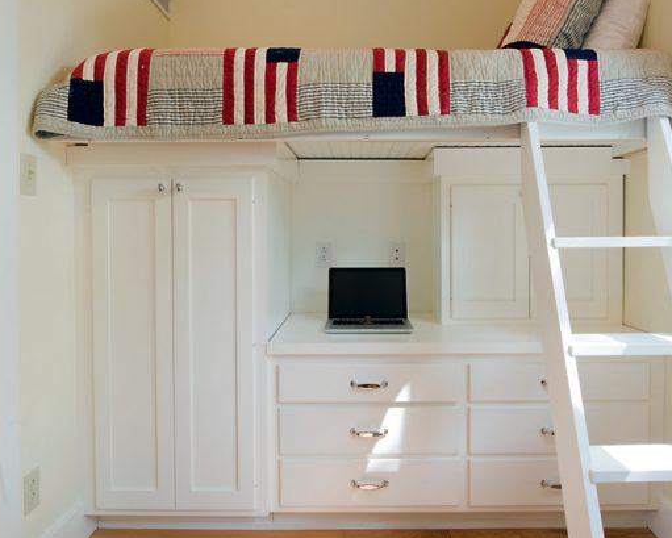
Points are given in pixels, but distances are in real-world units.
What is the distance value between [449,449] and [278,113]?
3.99 ft

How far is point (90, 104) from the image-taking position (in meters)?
1.71

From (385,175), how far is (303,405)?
1.13 meters

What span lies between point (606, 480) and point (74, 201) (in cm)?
175

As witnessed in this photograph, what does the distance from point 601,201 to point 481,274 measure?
531 mm

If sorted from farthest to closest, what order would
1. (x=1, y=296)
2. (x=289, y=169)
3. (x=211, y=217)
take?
(x=289, y=169)
(x=211, y=217)
(x=1, y=296)

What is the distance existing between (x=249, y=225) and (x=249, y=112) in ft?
1.30

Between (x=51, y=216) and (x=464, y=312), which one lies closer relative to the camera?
(x=51, y=216)

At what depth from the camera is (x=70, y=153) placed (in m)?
1.90

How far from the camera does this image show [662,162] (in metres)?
1.52

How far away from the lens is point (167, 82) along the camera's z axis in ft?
5.57

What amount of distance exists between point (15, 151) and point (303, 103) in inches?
31.1

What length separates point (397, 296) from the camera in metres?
2.34

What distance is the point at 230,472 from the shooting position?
77.5 inches

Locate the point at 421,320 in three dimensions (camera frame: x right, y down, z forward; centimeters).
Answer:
(36, 21, 235)

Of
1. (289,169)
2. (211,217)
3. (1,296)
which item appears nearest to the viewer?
(1,296)

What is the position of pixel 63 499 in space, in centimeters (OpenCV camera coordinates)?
(-85, 72, 192)

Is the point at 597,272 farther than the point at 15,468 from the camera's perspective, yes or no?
Yes

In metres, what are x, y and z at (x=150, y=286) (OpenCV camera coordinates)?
(-0.61, 0.05, 1.95)

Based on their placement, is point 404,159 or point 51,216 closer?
point 51,216

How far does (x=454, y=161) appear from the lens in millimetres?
2151

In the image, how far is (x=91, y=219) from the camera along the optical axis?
195 centimetres

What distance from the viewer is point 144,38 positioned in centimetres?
245
